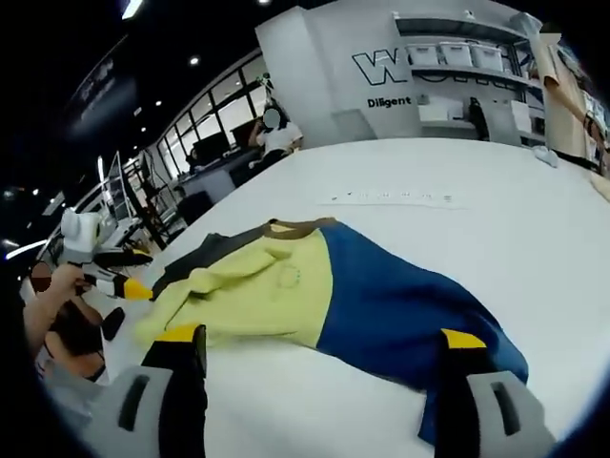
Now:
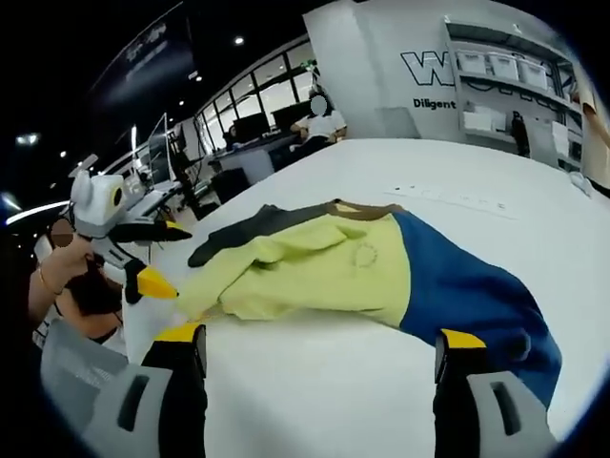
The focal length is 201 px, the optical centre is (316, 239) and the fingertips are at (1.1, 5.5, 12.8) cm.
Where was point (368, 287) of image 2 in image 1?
[289, 309]
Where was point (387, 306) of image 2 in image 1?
[306, 327]
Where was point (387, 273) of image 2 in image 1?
[309, 292]
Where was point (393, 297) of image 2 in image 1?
[312, 317]
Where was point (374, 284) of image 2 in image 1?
[295, 306]
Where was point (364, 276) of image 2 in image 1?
[288, 297]
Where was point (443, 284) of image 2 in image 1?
[367, 299]
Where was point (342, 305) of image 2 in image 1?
[268, 329]
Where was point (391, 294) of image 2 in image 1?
[310, 314]
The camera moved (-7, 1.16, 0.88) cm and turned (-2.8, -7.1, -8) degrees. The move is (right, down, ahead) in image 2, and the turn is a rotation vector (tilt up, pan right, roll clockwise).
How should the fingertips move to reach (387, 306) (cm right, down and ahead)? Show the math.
Same point in image 1: (306, 327)
Lens distortion: too large to triangulate
Estimated depth ≈ 18.4 cm
Right of the camera ≈ 7.1 cm
Down from the camera ≈ 6.7 cm
Offset = (right, down, depth) - fingertips = (7.1, 6.7, 18.4) - (1.1, 5.5, 12.8) = (6.0, 1.2, 5.6) cm
Would closing now pinch that exact spot? no
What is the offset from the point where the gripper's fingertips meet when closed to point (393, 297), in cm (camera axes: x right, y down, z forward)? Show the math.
Same point in image 1: (312, 317)
Lens distortion: too large to triangulate
Estimated depth ≈ 19.0 cm
Right of the camera ≈ 7.9 cm
Down from the camera ≈ 5.9 cm
Offset = (right, down, depth) - fingertips = (7.9, 5.9, 19.0) - (1.1, 5.5, 12.8) = (6.8, 0.4, 6.2) cm
Would closing now pinch that exact spot? no
